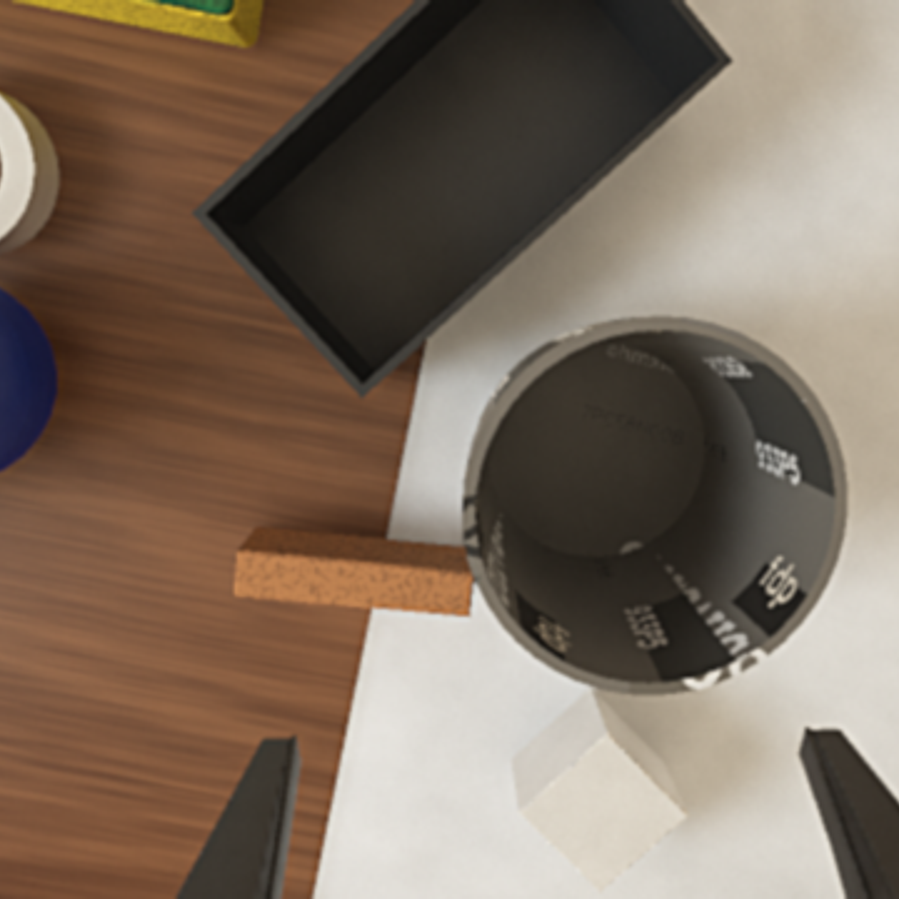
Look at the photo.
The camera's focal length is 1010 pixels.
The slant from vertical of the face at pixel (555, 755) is 0 deg.
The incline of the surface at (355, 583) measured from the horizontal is 0 deg.
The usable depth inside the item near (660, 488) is 88 mm.
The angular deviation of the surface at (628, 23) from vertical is 1 deg.
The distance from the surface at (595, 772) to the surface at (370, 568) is 90 mm.
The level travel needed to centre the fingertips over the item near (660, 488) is 35 mm.
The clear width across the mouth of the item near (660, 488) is 81 mm.
